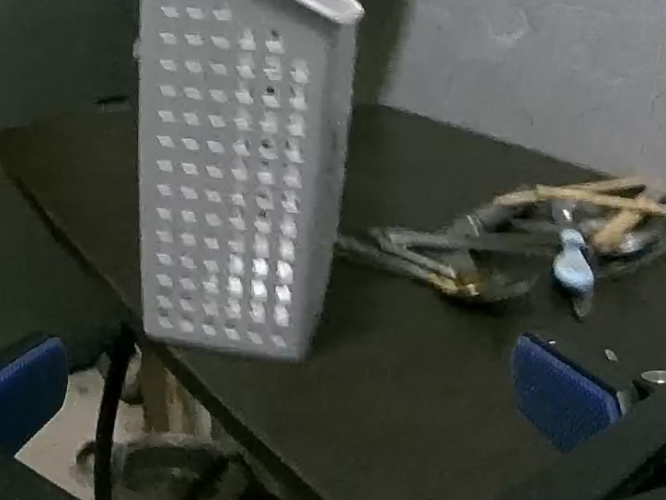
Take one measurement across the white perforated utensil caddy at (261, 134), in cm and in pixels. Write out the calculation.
Real size ≈ 8.0 cm
Opposite edges: (139, 134), (346, 135)
Size in the image = √((346 − 139)² + (135 − 134)²) = 207 px
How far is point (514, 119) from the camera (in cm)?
69.8
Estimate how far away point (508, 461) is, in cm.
22.2
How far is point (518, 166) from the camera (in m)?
0.610
